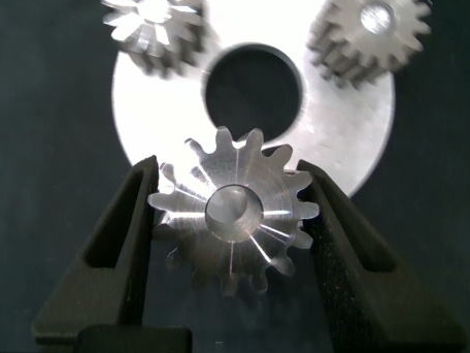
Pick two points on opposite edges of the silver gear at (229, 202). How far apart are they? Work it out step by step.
True size ~ 4.3 cm
Endpoints: (191, 139), (267, 266)
Size in pixels = sqrt((267 - 191)**2 + (266 - 139)**2) = 148 px
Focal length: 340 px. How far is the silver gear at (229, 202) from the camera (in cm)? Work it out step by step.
Distance = focal length * true size / size in pixels = 340 * 4.3 / 148 = 9.9 cm
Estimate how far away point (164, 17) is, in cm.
13.5
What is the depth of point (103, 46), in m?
0.177
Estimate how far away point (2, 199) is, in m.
0.174
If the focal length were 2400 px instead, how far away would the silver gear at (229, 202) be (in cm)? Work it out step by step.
Distance = focal length * true size / size in pixels = 2400 * 4.3 / 148 = 69.7 cm
